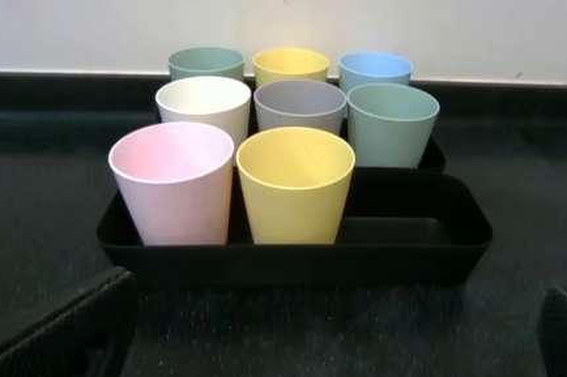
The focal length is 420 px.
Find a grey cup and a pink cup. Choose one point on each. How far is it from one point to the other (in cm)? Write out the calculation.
Grey cup: pixel (297, 103), depth ≈ 36.8 cm
Pink cup: pixel (170, 159), depth ≈ 29.7 cm
Gap in the image plane ≈ 10.0 cm
Depth gap = 36.8 - 29.7 = 7.1 cm
Distance = √(gap in the image plane² + depth gap²) = √(10.0² + 7.1²) = 12.3 cm
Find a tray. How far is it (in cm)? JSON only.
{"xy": [417, 234], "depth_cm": 34.2}
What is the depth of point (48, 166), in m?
0.402
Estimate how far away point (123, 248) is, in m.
0.256
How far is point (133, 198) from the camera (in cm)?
24.9
